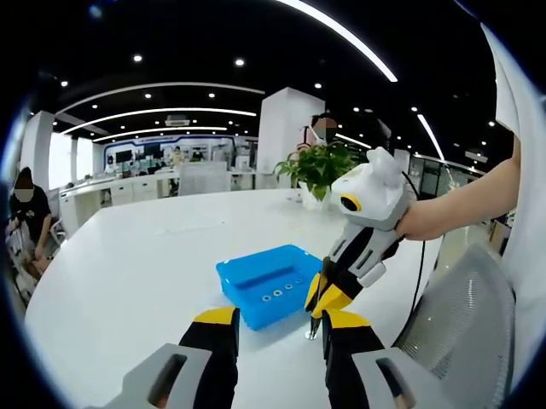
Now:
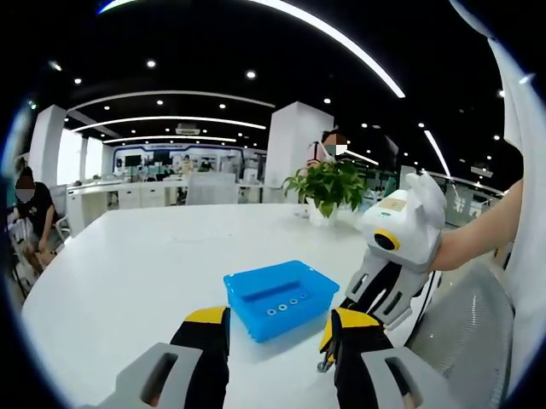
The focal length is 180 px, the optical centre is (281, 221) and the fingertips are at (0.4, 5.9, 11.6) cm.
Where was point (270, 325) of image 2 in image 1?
[266, 311]
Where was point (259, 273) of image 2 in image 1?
[253, 259]
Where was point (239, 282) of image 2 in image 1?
[232, 269]
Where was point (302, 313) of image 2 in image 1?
[298, 299]
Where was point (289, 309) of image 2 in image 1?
[284, 295]
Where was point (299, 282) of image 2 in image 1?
[293, 267]
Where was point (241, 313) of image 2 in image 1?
[236, 301]
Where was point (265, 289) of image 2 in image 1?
[259, 275]
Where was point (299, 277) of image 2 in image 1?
[293, 261]
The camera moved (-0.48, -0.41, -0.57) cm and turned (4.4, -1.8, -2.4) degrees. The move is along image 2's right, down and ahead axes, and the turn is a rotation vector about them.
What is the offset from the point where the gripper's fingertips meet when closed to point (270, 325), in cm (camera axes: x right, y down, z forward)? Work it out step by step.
Match in image 1: (266, 311)
Lens distortion: too large to triangulate
Estimated depth ≈ 21.0 cm
Right of the camera ≈ -1.4 cm
Down from the camera ≈ 13.8 cm
Offset = (right, down, depth) - fingertips = (-1.4, 13.8, 21.0) - (0.4, 5.9, 11.6) = (-1.8, 7.9, 9.4) cm
Would the fingertips close on that exact spot? no
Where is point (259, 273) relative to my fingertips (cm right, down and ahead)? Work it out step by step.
Match in image 1: (253, 259)
Lens distortion: small
Without the rotation = (253, 259) rotated by (-4.4, 1.8, 2.4) degrees = (256, 272)
Parallax in x = 256 - 259 = -3 px, too small to triangulate
Estimated depth ≈ 32.0 cm
Right of the camera ≈ -4.0 cm
Down from the camera ≈ 9.7 cm
Offset = (right, down, depth) - fingertips = (-4.0, 9.7, 32.0) - (0.4, 5.9, 11.6) = (-4.4, 3.8, 20.4) cm
Would the fingertips close on that exact spot? no
